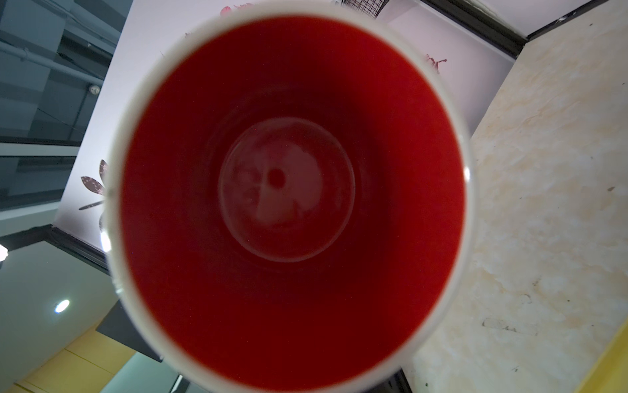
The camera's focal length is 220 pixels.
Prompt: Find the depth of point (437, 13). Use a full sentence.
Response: The distance from the camera to point (437, 13) is 575 mm.

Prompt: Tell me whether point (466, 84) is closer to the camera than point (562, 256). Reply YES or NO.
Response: NO

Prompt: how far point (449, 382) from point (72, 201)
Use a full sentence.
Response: A string stretched from point (449, 382) to point (72, 201) would measure 993 mm.

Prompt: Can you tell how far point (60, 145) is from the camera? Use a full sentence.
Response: Point (60, 145) lies at roughly 1609 mm from the camera.

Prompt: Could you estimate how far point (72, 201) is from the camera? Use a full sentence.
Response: The distance from the camera to point (72, 201) is 636 mm.

